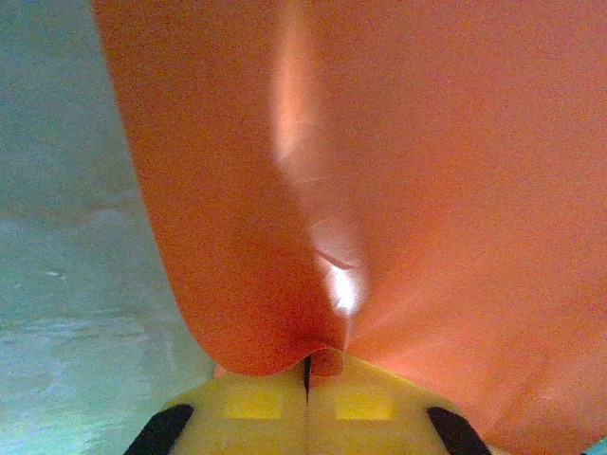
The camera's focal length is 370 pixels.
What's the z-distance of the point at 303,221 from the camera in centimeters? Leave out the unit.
6.4
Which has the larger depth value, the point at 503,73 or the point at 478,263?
point at 478,263
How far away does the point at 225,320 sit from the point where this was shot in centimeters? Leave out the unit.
7.1
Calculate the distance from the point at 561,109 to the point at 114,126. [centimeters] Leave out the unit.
7.5
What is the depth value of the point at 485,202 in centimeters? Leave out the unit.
7.7
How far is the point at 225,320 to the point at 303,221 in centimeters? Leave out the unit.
2.5
